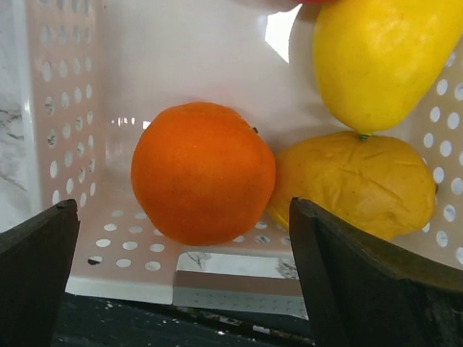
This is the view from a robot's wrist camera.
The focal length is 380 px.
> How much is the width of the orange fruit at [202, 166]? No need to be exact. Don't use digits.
seven centimetres
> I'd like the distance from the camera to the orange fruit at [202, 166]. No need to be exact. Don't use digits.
seventeen centimetres
